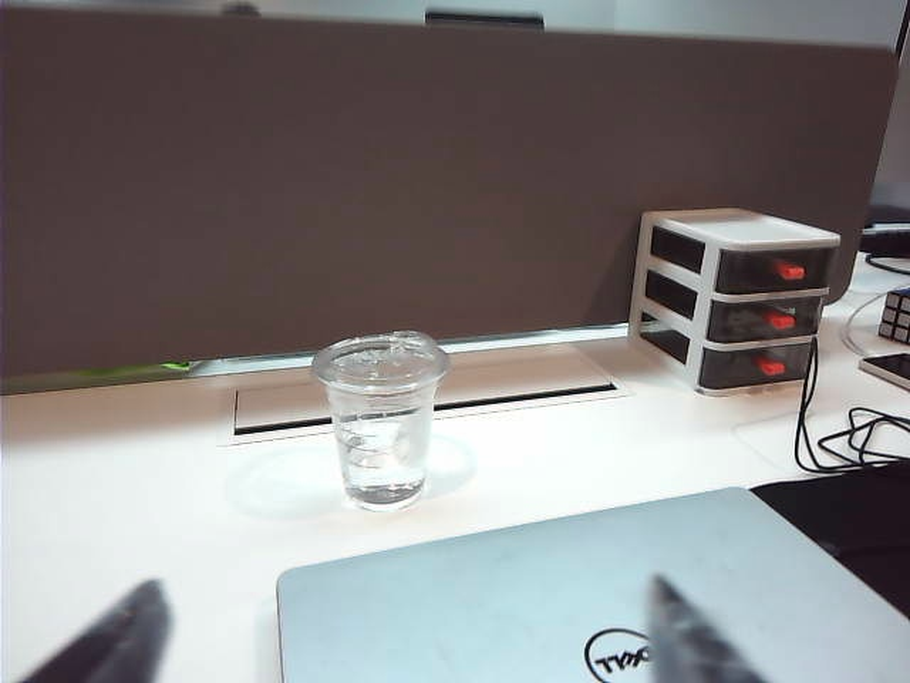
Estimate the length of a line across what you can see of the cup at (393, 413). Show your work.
Actual size ≈ 12.2 cm
Edge pixels: (373, 335), (415, 498)
Size in pixels = sqrt((415 - 373)^2 + (498 - 335)^2) = 168 px
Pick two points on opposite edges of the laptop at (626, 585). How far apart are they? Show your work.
Actual size ≈ 33.5 cm
Edge pixels: (279, 585), (866, 585)
Size in pixels = 866 - 279 = 587 px
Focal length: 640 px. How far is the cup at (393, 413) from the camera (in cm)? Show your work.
Distance = focal length * actual size / size in pixels = 640 * 12.2 / 168 = 46.5 cm
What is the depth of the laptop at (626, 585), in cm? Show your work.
Distance = focal length * actual size / size in pixels = 640 * 33.5 / 587 = 36.5 cm
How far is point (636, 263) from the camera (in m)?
0.745
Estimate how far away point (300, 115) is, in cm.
58.5
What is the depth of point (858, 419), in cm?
62.0
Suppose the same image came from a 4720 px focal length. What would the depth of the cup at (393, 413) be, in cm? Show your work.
Distance = focal length * actual size / size in pixels = 4720 * 12.2 / 168 = 342.8 cm
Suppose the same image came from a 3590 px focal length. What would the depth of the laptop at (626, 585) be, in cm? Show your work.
Distance = focal length * actual size / size in pixels = 3590 * 33.5 / 587 = 204.9 cm
